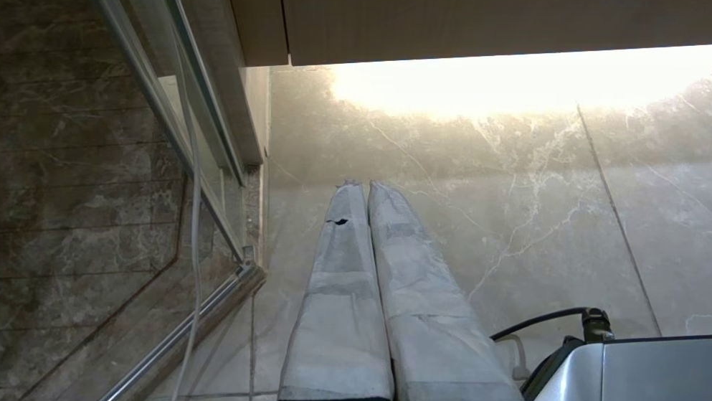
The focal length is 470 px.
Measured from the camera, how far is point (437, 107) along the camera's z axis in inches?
31.06

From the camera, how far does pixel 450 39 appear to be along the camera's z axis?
1.946 feet

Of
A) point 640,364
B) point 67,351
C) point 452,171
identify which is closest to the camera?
point 640,364

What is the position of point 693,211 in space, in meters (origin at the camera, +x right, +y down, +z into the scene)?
(0.489, 0.018, 0.703)

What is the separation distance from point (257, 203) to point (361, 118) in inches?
9.26

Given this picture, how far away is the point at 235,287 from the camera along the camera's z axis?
0.60 meters

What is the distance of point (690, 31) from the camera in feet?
2.10

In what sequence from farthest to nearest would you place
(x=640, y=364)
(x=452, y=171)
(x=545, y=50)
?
(x=452, y=171)
(x=545, y=50)
(x=640, y=364)

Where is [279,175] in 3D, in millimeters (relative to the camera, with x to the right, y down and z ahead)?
(-122, -38, 726)

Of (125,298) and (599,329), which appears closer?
(599,329)

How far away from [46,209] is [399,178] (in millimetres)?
527

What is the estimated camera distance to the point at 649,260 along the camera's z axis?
2.184 ft

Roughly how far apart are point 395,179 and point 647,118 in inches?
16.64

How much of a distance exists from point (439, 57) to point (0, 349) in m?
0.68

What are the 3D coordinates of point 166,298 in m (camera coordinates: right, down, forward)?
(-0.254, 0.132, 0.595)

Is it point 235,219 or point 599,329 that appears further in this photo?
point 235,219

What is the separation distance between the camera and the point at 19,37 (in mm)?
794

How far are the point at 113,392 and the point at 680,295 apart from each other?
2.445 ft

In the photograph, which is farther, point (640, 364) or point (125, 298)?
point (125, 298)

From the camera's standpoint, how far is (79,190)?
66.3 cm

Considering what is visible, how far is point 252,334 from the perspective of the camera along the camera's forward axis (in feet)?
1.97

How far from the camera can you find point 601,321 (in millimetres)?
442

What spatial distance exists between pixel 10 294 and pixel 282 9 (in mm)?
511
